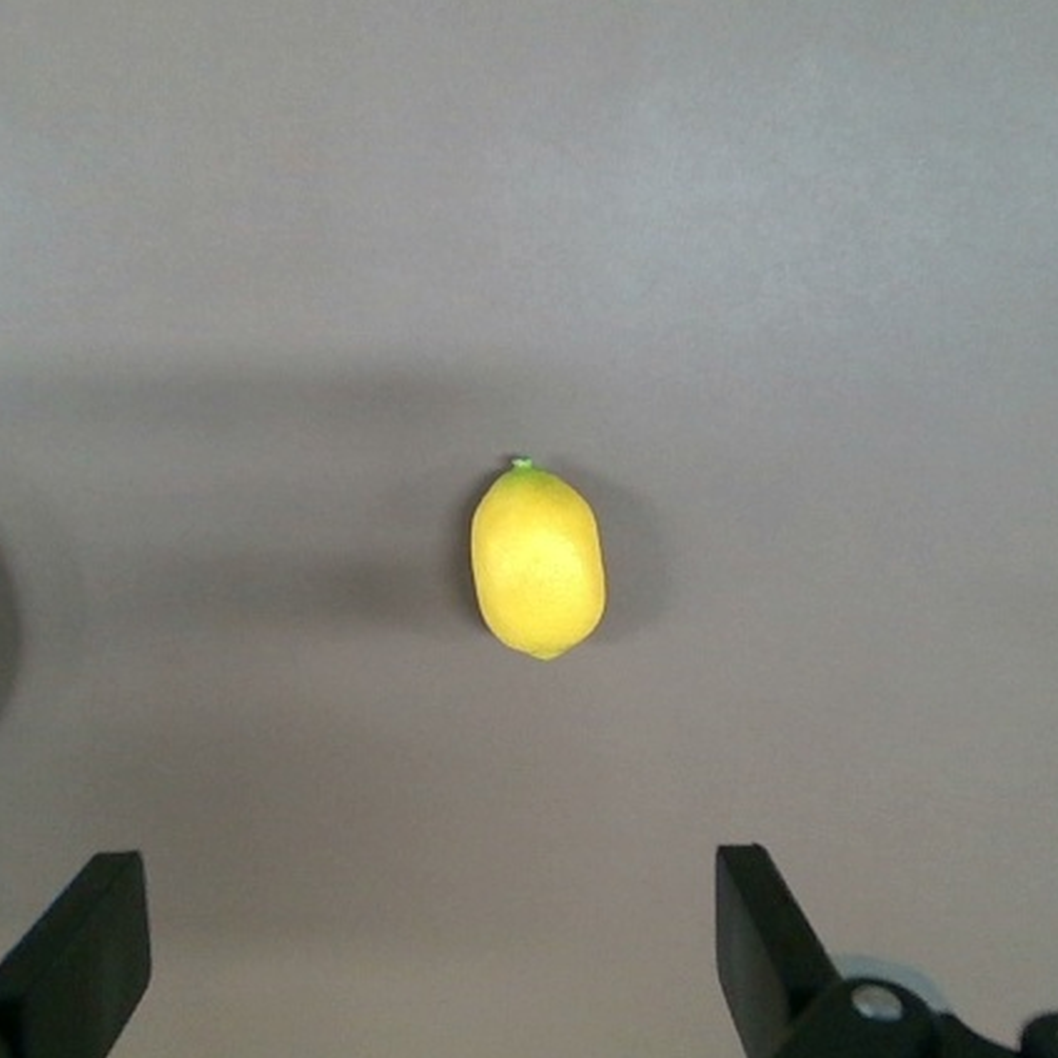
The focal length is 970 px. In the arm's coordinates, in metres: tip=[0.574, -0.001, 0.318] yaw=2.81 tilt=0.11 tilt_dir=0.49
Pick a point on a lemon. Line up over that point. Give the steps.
Lemon: pixel (532, 530)
Where the gripper would land: (513, 526)
Offset right in the image ≈ 0.009 m
Offset up in the image ≈ -0.001 m
Image right, in the arm's axes = (cos(yaw), sin(yaw)) = (cos(2.81), sin(2.81)) = (-0.946, 0.326)
Image up, in the arm's axes = (-sin(yaw), cos(yaw)) = (-0.326, -0.946)
Move = offset right × image right + offset up × image up = 0.009 × (-0.946, 0.326) + (-0.001) × (-0.326, -0.946) = (-0.008, 0.004) m
Target = tip + move = (0.574, -0.001) + (-0.008, 0.004) = (0.566, 0.003) m
Distance to move = √((-0.008)² + 0.004²) = 0.009 m
Lined up before moving (within 0.02 m)? 0.009 < 0.02, so yes
